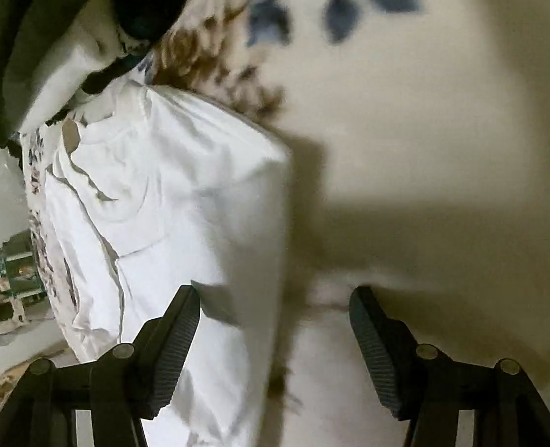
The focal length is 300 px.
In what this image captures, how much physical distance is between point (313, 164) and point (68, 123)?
1.060 ft

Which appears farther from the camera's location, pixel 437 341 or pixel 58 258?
pixel 58 258

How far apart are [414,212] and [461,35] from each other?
6.2 cm

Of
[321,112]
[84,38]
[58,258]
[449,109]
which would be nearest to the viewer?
[449,109]

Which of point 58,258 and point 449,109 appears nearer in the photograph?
point 449,109

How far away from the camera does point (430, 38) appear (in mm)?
75

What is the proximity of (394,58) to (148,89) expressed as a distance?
0.432 feet

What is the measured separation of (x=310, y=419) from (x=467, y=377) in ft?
0.376

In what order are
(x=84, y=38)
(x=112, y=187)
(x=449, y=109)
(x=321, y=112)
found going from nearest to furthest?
(x=449, y=109)
(x=321, y=112)
(x=84, y=38)
(x=112, y=187)

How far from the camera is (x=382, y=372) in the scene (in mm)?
78

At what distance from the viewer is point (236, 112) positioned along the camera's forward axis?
132mm

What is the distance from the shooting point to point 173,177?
0.151 metres

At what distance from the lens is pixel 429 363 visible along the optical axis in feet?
0.224

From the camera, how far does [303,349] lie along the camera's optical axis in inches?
5.48

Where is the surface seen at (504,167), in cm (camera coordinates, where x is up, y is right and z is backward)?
(1.6, 7.0, -7.1)

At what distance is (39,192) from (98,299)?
1.331 feet

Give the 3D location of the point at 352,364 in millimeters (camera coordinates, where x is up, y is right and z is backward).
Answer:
(-64, 35, -124)

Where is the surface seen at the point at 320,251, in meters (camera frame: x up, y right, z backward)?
(-0.011, 0.018, -0.121)

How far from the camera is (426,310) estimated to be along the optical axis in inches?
3.83

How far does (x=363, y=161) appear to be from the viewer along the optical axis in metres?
0.101

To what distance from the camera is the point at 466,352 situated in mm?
89

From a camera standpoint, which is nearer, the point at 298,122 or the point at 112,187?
the point at 298,122

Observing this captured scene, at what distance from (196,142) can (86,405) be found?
119 mm
